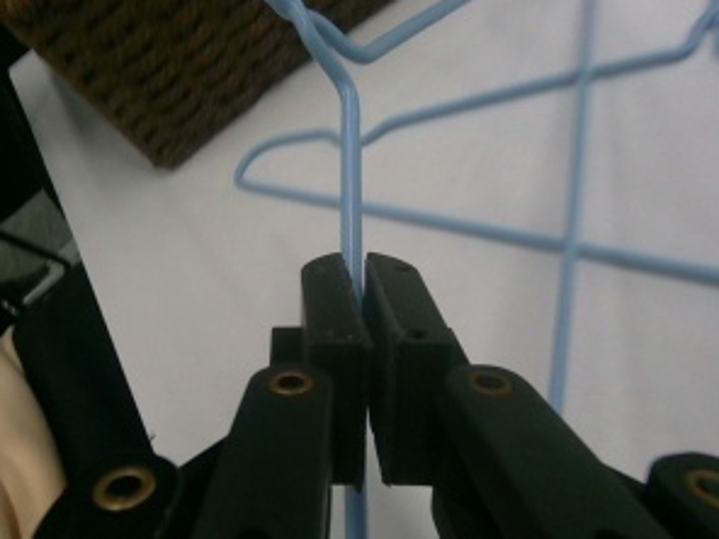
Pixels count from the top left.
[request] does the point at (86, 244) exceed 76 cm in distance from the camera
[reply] no
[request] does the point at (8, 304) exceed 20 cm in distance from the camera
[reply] yes
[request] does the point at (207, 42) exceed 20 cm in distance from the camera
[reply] yes
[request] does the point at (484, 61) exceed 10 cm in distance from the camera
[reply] yes
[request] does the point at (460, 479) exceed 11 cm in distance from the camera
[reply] no
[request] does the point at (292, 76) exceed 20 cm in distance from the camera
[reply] yes
